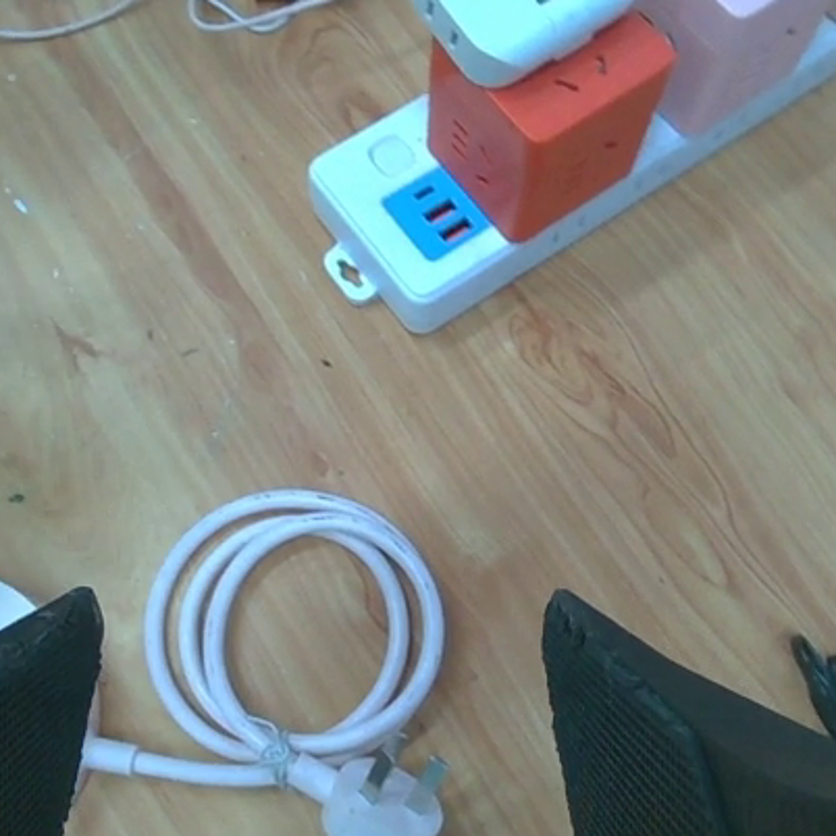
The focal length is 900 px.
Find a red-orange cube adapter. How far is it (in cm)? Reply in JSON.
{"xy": [547, 102], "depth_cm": 28.2}
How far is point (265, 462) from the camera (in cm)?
34.4
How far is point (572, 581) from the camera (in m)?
0.326
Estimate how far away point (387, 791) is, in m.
0.282
